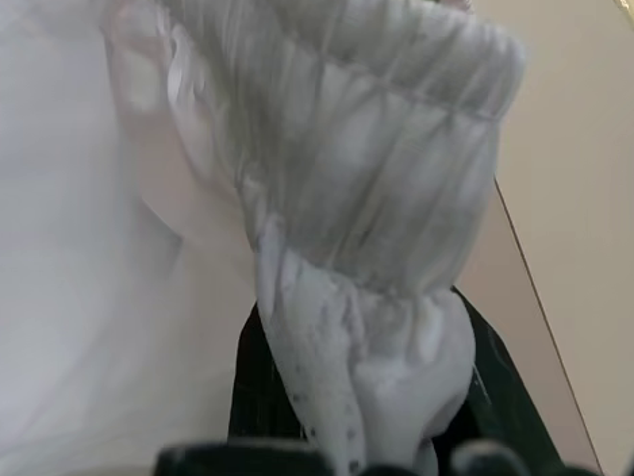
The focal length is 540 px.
The depth of the point at (x=495, y=399) is 2.5 in.
The point at (x=590, y=317) sits 12.9 in from the camera.
The point at (x=83, y=304) has a depth from the camera of 7.7 in.
In this photo, of the point at (x=626, y=191) and the point at (x=283, y=409), the one closer to the camera is the point at (x=283, y=409).
In camera coordinates, the point at (x=544, y=313) has a depth of 12.3 in.
The vector from the point at (x=495, y=399) to the point at (x=626, y=191) has a length of 15.1 in.
